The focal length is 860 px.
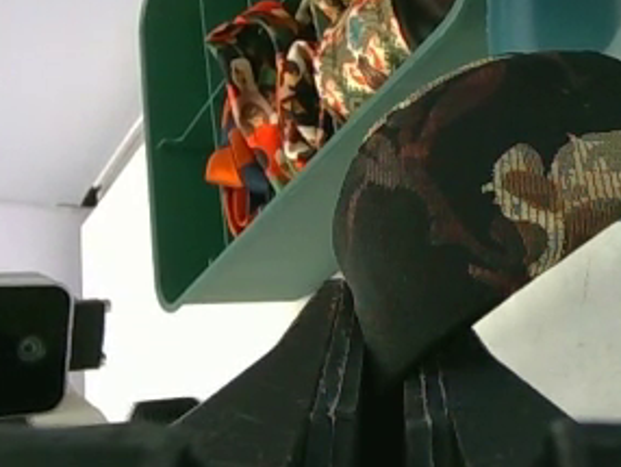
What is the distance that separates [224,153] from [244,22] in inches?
2.57

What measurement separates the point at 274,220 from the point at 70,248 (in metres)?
0.637

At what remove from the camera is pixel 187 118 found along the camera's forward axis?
547 millimetres

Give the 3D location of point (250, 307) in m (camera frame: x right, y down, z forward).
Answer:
(-0.038, 0.048, 0.582)

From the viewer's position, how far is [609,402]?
310 millimetres

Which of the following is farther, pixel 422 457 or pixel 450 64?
pixel 450 64

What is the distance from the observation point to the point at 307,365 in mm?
101

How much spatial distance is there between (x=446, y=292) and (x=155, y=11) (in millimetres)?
508

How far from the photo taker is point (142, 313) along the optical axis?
765mm

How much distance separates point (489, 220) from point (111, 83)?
0.696 metres

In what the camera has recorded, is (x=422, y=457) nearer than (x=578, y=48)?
Yes

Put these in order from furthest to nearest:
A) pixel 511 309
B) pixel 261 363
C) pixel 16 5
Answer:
pixel 16 5
pixel 511 309
pixel 261 363

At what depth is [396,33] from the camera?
334 millimetres

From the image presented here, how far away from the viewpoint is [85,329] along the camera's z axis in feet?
0.952

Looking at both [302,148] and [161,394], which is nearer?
[302,148]

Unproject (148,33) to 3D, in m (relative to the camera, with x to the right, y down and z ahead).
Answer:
(-0.107, -0.134, 0.574)

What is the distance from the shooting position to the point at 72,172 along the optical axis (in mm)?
906

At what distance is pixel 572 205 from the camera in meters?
0.110

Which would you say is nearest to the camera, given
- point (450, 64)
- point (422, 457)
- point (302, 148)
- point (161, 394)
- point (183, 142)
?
point (422, 457)

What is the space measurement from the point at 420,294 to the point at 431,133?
0.074 feet

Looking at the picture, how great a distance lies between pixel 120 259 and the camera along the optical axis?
84.1 centimetres

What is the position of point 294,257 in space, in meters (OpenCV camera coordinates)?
(-0.007, 0.012, 0.448)

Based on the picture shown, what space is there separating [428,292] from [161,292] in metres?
0.398
